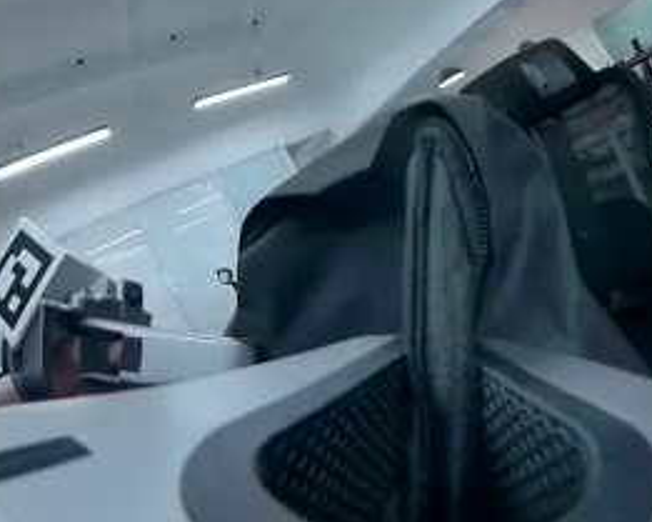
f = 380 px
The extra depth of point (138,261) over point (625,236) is 4.0m.
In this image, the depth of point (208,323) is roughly 4.9m.
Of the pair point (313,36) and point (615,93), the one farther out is point (313,36).
